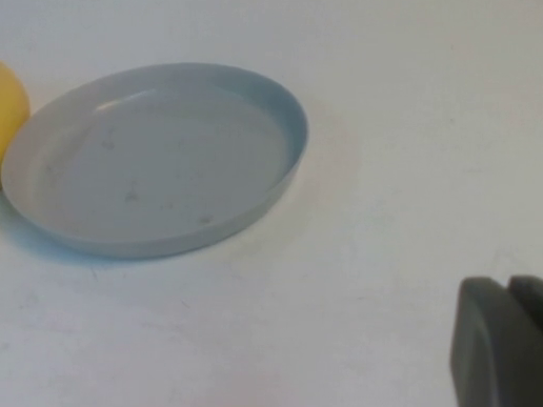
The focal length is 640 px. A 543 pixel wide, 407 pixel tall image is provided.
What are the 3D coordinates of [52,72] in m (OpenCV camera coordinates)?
(-0.185, -0.111, 0.540)

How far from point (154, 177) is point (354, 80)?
0.571ft

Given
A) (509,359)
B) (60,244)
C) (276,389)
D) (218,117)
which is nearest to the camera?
(509,359)

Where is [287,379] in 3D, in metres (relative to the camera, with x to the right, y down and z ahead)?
(0.007, 0.079, 0.286)

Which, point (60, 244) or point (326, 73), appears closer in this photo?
point (60, 244)

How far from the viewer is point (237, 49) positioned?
540 mm

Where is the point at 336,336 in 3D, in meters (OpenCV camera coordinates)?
(0.031, 0.063, 0.302)

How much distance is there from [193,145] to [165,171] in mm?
31

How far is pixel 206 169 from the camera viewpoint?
406mm

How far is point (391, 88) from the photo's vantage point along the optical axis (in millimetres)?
468

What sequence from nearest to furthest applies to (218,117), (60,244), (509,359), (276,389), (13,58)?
1. (509,359)
2. (276,389)
3. (60,244)
4. (218,117)
5. (13,58)

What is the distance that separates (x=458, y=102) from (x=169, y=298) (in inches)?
9.72

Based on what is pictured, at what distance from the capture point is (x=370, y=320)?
30.7 cm

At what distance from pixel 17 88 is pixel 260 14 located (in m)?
0.234

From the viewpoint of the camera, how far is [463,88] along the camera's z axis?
45.9 centimetres

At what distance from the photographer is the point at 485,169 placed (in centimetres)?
38.6

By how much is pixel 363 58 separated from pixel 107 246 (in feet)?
0.880

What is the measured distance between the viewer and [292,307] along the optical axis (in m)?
0.317

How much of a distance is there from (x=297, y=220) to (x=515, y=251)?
11.7 centimetres

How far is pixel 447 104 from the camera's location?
44.6 cm

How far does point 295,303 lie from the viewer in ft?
1.048

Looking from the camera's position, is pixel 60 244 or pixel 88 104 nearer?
pixel 60 244
